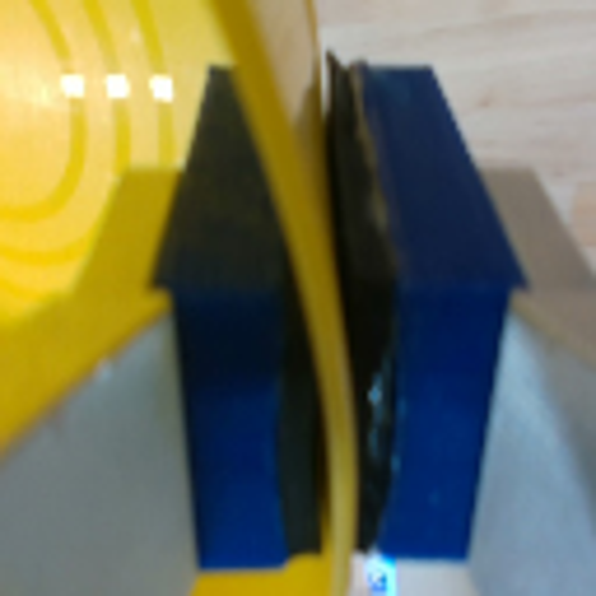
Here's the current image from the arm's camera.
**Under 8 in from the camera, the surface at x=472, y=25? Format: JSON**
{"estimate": false}

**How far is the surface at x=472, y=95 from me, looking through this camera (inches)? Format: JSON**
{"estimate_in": 11.4}

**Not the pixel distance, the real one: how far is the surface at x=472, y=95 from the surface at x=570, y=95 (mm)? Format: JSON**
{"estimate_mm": 47}

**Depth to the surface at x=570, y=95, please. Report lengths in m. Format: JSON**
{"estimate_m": 0.288}

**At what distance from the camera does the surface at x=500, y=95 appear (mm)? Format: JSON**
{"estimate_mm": 290}

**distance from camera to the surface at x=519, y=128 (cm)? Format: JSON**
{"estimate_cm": 29.9}

